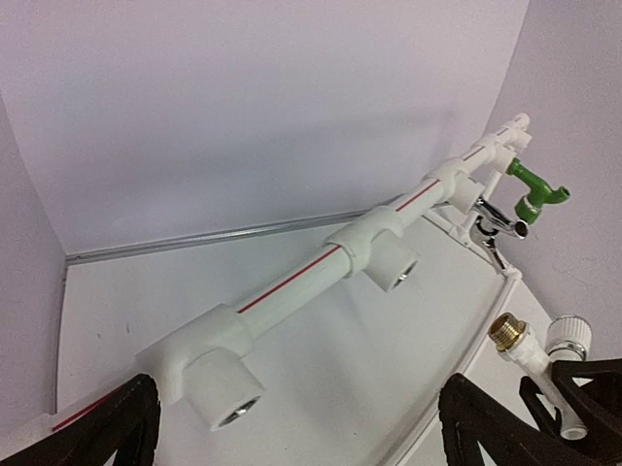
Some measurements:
Which side should I shove the green faucet from, right or left, so it slides out of the frame across the closer side edge?
Options: left | right
left
Is less or more of the green faucet found on the photo's left half than on its right half?
Options: less | more
less
